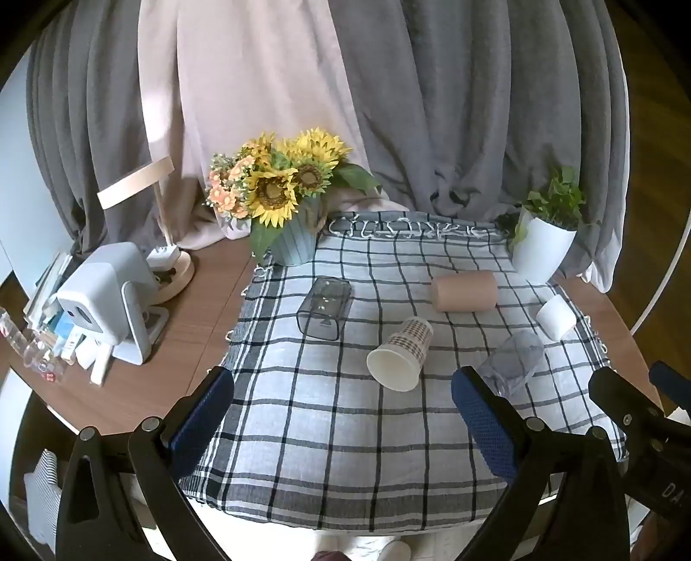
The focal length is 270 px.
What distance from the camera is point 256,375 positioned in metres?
0.369

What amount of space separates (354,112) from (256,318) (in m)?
0.510

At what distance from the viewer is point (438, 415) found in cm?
31.1

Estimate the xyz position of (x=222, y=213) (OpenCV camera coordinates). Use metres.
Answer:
(-0.199, -0.132, 0.394)

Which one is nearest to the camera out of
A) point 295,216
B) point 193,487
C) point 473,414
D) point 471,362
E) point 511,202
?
point 473,414

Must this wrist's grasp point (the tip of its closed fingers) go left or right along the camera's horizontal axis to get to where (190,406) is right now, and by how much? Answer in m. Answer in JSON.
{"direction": "left", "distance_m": 0.051}

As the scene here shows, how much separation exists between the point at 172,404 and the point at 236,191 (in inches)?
13.76

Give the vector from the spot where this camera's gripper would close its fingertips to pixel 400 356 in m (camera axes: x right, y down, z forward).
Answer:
(0.071, 0.042, 0.178)

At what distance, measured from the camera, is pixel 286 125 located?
49.0cm

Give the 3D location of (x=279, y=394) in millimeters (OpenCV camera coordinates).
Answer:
(-88, 143, 346)

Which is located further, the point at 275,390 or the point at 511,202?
the point at 511,202

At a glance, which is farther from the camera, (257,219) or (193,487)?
(257,219)

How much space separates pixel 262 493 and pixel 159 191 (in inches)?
26.71

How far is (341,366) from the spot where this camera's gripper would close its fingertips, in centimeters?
26.0

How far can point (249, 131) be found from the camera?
470 millimetres

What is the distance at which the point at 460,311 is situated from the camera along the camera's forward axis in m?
0.434

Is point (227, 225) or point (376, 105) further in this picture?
point (227, 225)

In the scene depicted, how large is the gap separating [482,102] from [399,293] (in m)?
0.450

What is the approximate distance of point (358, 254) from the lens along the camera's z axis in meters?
0.586

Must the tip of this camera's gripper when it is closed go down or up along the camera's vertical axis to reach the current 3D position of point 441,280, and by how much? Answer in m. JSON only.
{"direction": "up", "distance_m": 0.056}

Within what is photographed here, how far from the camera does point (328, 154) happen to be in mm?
433

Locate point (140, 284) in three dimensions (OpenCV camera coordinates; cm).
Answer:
(-35.2, -1.5, 36.5)

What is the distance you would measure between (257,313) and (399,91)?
1.677ft

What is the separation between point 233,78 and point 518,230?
0.662 metres

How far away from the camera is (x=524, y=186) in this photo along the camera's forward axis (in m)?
0.528

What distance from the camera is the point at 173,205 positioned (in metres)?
0.599

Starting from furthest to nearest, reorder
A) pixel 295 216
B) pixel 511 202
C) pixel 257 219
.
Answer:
pixel 511 202, pixel 295 216, pixel 257 219
